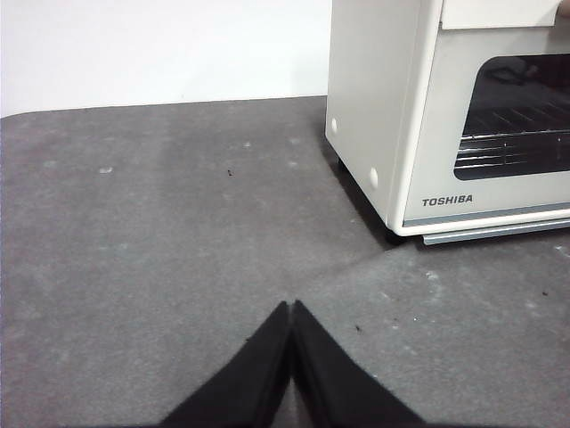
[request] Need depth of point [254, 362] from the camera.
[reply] 0.085 m
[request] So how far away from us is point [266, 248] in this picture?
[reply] 0.352 m
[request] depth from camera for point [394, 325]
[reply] 0.279 m
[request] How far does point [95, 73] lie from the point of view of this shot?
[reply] 0.642 m
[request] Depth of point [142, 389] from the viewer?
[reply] 0.238 m
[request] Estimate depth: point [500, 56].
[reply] 0.254 m
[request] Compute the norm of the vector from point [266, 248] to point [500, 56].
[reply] 0.222 m
